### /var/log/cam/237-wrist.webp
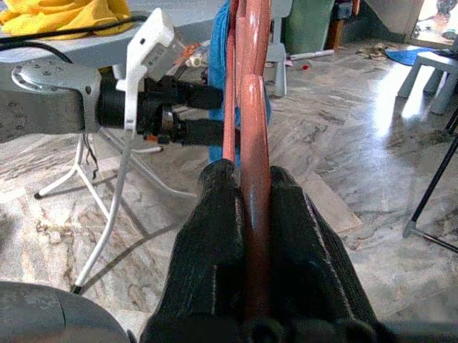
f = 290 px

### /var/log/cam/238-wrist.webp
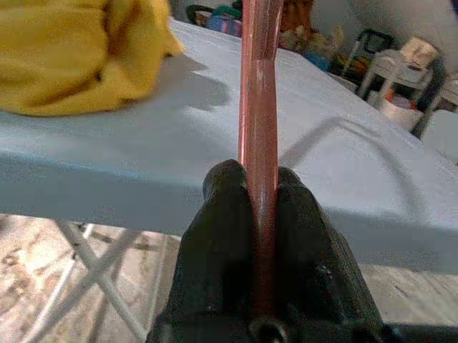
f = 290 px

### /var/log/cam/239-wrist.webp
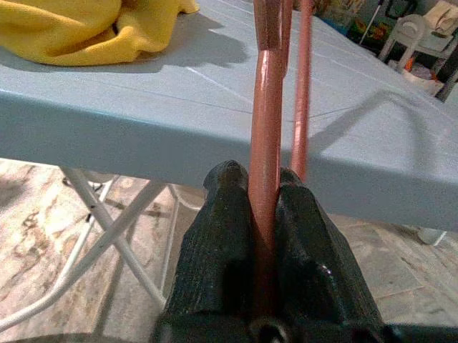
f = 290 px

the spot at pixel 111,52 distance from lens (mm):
165
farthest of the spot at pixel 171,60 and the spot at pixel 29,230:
spot at pixel 29,230
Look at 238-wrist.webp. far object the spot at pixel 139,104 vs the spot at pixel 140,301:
spot at pixel 140,301
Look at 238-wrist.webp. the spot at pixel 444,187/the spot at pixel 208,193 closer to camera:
spot at pixel 208,193
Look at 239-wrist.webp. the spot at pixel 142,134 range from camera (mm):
138
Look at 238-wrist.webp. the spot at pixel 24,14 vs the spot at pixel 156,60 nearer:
spot at pixel 24,14
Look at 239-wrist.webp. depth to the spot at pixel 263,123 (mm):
85
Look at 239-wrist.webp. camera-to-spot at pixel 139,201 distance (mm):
452
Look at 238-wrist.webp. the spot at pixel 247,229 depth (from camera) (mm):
63
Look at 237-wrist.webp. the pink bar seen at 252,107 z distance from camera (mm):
83
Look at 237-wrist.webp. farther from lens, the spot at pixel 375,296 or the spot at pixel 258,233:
spot at pixel 375,296
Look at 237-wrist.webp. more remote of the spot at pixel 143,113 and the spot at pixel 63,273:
spot at pixel 63,273
